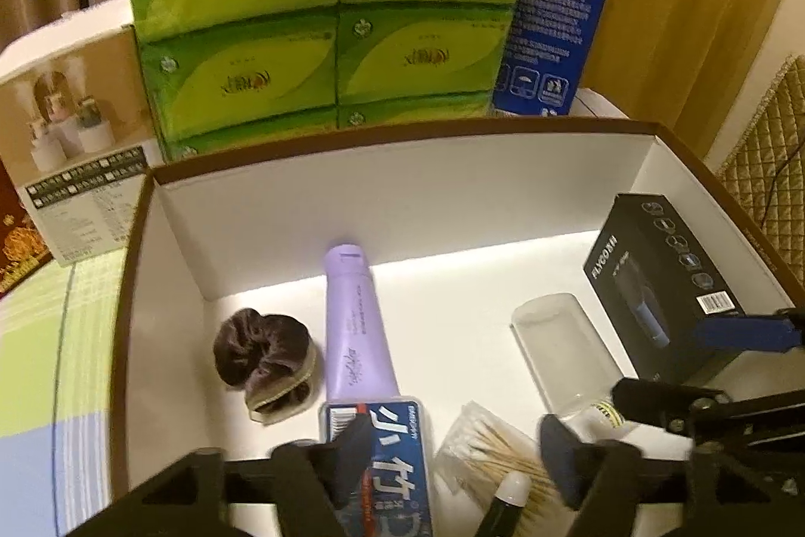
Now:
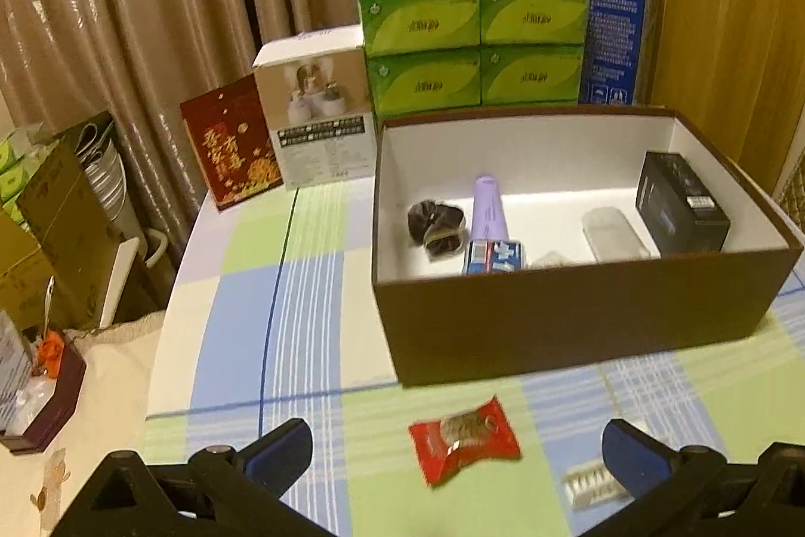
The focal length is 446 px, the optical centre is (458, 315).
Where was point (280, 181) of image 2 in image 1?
[50, 256]
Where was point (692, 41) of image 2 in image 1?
[636, 8]
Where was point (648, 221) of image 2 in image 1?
[611, 305]
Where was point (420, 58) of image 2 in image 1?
[231, 35]
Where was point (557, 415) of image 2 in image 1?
out of view
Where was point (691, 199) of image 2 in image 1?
[703, 299]
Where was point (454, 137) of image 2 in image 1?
[283, 185]
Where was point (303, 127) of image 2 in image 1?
[58, 176]
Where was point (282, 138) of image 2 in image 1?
[34, 197]
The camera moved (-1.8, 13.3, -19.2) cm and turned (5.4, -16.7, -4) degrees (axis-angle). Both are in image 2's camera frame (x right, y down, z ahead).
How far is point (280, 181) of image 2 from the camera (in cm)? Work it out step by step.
Match in image 1: (50, 256)
Lens distortion: too large to triangulate
Estimated depth ≈ 54.8 cm
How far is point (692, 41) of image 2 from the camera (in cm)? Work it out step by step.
Match in image 1: (636, 8)
Lens distortion: too large to triangulate
Estimated depth ≈ 59.8 cm
